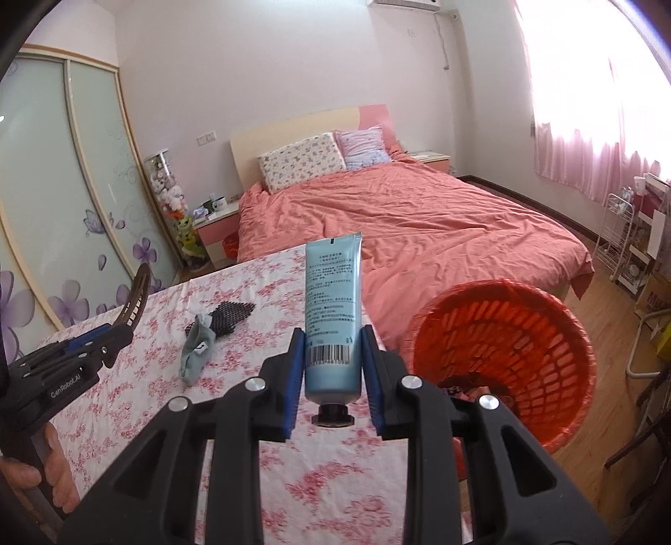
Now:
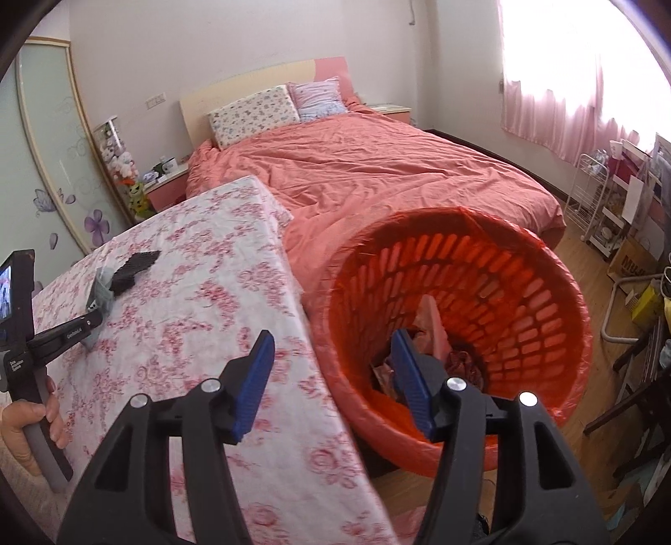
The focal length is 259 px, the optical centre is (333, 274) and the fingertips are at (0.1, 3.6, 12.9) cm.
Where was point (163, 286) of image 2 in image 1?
[267, 337]
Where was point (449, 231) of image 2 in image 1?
[494, 298]
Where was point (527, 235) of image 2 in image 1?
[553, 300]
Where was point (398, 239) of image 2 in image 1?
[456, 306]
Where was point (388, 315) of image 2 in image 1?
[442, 364]
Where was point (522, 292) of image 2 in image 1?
[547, 344]
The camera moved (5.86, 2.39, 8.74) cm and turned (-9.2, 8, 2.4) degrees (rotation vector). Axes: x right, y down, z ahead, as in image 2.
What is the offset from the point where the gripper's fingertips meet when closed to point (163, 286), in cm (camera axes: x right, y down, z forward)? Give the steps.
Match in image 1: (267, 337)
Lens distortion: too large to triangulate
Estimated depth ≈ 25.1 cm
Right of the camera ≈ -19.6 cm
Down from the camera ≈ 1.4 cm
From the fingertips = (right, down, depth) − fingertips = (-19.6, 1.4, 25.1) − (0.1, 3.6, 12.9) = (-19.7, -2.2, 12.2) cm
Is that point where the fingertips would close? no
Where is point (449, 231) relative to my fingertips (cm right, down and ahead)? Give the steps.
Match in image 1: (494, 298)
Lens distortion: too large to triangulate
Estimated depth ≈ 29.8 cm
Right of the camera ≈ 14.5 cm
Down from the camera ≈ -5.3 cm
From the fingertips = (right, down, depth) − fingertips = (14.5, -5.3, 29.8) − (0.1, 3.6, 12.9) = (14.4, -8.9, 16.9) cm
Is that point where the fingertips would close? no
